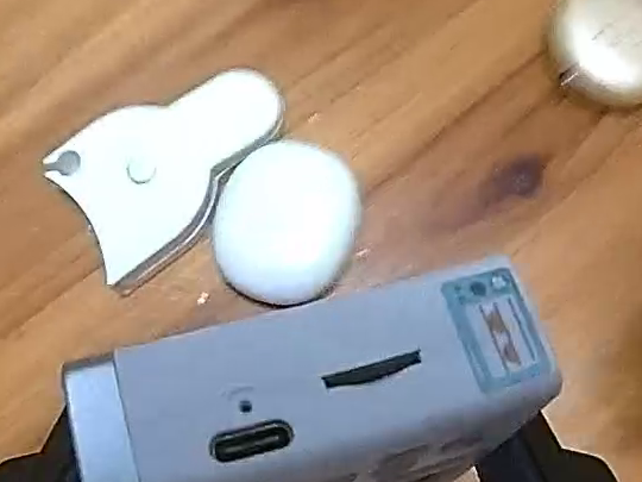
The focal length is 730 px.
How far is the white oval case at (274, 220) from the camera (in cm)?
23.6
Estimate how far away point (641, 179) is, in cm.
25.0
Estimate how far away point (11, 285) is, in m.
0.251
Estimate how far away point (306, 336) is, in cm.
8.1
